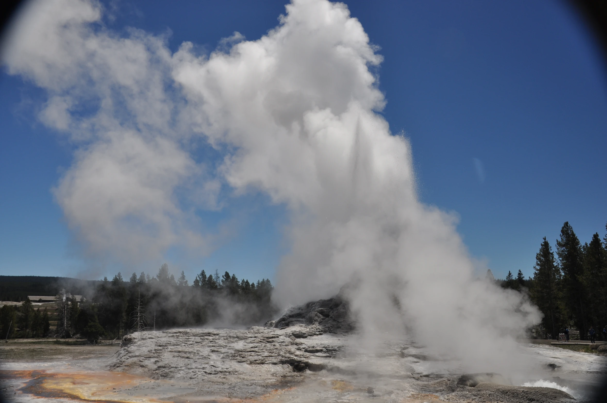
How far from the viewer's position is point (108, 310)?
44.7m

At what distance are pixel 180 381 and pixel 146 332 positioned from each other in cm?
664

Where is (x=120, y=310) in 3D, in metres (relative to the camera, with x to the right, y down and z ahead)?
(-23.56, 14.00, 44.53)

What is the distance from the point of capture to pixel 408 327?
54.3 feet

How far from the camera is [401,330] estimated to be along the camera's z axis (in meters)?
16.6

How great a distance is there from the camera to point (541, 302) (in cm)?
3238

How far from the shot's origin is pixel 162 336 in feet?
57.8

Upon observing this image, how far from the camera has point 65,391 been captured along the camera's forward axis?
1161 cm

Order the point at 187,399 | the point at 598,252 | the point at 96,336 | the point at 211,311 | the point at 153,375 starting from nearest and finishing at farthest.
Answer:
1. the point at 187,399
2. the point at 153,375
3. the point at 598,252
4. the point at 96,336
5. the point at 211,311

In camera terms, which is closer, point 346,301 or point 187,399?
point 187,399

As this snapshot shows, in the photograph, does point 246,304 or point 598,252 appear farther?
point 246,304

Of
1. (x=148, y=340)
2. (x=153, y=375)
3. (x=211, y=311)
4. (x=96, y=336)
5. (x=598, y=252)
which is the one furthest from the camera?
(x=211, y=311)

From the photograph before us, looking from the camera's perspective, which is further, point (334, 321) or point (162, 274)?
point (162, 274)

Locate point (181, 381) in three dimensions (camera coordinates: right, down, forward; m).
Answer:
(-4.64, 6.87, 13.14)

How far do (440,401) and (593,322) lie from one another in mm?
30726

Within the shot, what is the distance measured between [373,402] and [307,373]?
176 inches

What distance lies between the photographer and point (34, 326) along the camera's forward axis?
47.4m

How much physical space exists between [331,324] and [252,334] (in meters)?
4.00

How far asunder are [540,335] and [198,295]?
39998mm

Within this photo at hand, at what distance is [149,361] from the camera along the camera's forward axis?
50.4 ft

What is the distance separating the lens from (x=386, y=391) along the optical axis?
416 inches

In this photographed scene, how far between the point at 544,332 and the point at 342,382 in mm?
32071

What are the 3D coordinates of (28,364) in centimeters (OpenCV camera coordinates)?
(-1389, 826, 1748)
